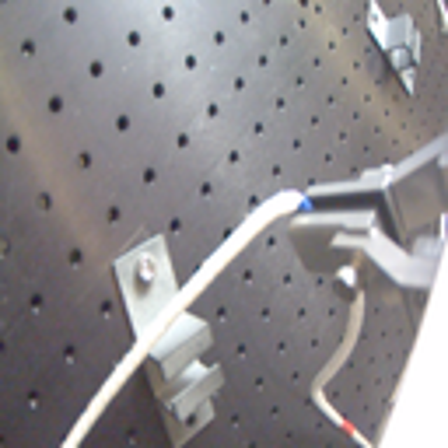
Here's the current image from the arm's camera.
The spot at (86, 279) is 0.000m above the table.
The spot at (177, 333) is 0.018m above the table.
